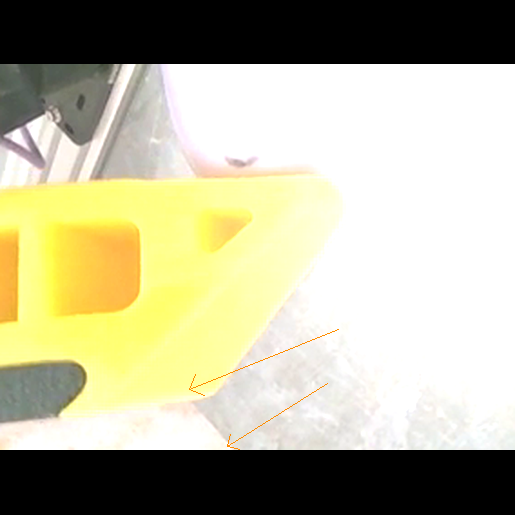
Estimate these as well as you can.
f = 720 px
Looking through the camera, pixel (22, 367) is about 3.0 inches away.
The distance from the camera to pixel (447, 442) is 19.0 inches.
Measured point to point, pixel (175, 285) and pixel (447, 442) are 17.4 inches apart.
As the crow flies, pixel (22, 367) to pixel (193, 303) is 0.8 inches.
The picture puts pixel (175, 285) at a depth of 3.0 inches.
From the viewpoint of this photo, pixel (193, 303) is 3.0 inches away.
